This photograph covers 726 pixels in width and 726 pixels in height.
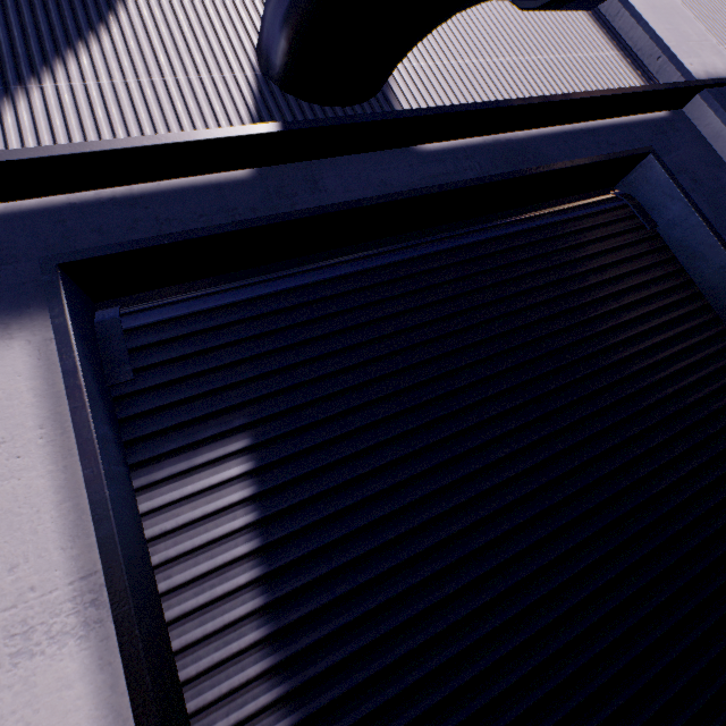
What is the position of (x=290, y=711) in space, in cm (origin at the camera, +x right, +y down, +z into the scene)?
(-36, 172, 179)

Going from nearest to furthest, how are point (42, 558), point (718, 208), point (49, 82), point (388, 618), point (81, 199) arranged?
point (42, 558) < point (388, 618) < point (81, 199) < point (49, 82) < point (718, 208)

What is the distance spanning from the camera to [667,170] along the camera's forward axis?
3451 mm

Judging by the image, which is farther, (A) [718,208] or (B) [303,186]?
(A) [718,208]

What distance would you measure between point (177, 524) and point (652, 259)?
14.7 feet

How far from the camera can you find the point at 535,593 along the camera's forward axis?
2223 mm

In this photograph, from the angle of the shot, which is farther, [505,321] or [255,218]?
[505,321]

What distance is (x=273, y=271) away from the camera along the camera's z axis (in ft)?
8.87

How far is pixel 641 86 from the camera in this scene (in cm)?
346

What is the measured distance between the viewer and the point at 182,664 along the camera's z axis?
1771 millimetres

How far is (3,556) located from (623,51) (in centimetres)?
681

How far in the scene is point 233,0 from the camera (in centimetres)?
306

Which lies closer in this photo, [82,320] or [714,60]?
[82,320]

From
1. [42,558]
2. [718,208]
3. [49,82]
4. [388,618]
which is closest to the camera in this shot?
[42,558]

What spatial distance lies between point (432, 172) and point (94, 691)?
3546 millimetres

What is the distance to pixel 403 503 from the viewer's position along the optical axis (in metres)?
2.24

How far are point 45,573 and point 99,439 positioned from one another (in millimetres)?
575

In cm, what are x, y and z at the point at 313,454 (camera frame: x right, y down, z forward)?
(-30, 56, 223)

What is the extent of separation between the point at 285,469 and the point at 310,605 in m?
0.73

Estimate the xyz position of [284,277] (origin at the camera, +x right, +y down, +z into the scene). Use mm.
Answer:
(-574, -623, 2641)

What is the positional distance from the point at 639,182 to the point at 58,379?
16.6 feet

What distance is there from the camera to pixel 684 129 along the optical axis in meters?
3.85

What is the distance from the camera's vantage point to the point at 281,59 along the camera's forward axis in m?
2.68
